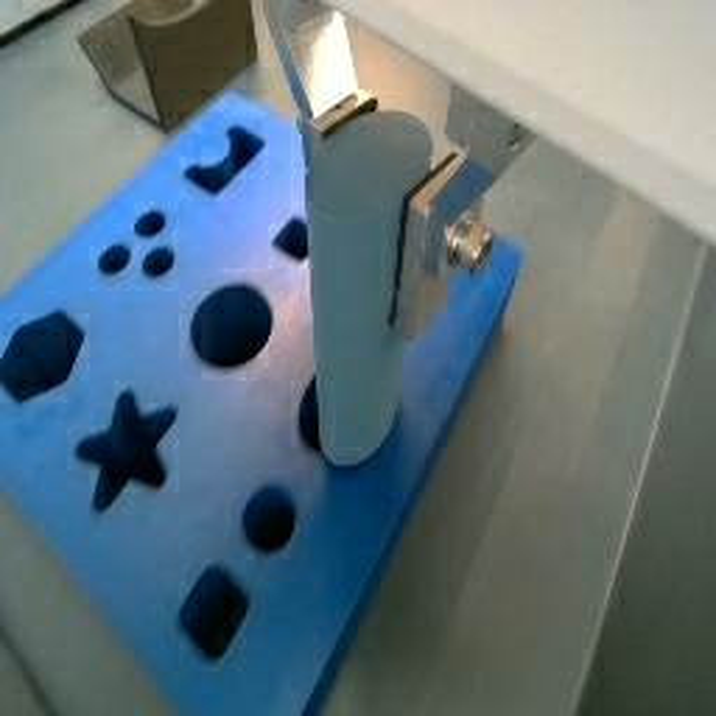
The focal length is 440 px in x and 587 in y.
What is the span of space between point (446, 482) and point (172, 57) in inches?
13.07

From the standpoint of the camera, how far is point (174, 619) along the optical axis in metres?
0.165

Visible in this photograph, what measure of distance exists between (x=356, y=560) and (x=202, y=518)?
65mm

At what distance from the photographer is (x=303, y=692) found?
0.154 m

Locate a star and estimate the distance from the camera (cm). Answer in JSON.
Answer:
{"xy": [124, 443], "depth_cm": 21.3}

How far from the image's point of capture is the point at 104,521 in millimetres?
181

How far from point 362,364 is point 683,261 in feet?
0.948

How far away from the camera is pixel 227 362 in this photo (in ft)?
0.856

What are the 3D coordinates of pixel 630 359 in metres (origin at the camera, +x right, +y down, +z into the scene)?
(0.176, -0.001, 0.272)

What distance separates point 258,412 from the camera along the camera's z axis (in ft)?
0.666

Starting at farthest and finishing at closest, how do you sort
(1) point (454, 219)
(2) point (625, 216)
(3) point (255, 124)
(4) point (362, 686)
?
1. (2) point (625, 216)
2. (3) point (255, 124)
3. (4) point (362, 686)
4. (1) point (454, 219)

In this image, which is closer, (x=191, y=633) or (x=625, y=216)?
(x=191, y=633)

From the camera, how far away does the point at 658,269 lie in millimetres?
304

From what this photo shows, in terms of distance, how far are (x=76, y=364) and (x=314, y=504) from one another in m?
0.133

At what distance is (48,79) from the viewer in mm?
425

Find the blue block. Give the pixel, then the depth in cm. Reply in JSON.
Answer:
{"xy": [141, 420], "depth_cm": 20.9}

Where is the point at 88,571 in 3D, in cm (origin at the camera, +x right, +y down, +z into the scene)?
(-10.4, 6.3, 17.3)

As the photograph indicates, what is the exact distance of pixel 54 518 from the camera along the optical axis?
0.183 metres

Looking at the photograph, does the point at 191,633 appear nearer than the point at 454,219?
No
